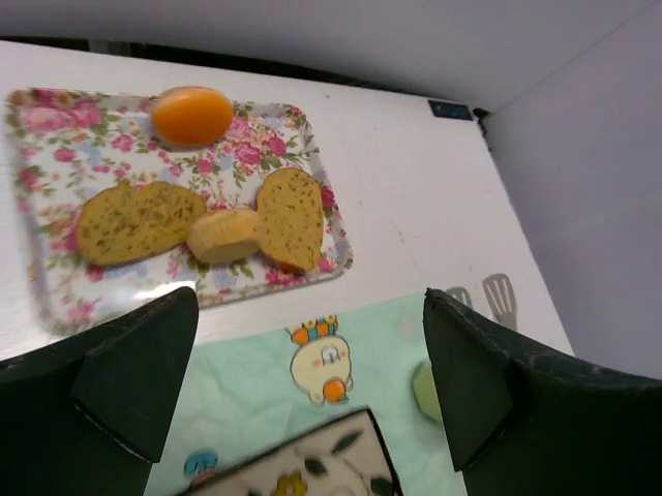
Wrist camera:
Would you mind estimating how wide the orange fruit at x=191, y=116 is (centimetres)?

5.4 cm.

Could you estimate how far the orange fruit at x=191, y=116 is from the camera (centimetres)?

37.3 cm.

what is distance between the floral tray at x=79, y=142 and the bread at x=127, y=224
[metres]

0.103 m.

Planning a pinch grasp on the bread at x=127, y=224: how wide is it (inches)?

2.3 in.

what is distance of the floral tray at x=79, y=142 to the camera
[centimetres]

35.6 cm.

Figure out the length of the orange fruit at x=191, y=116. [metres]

0.077 m.

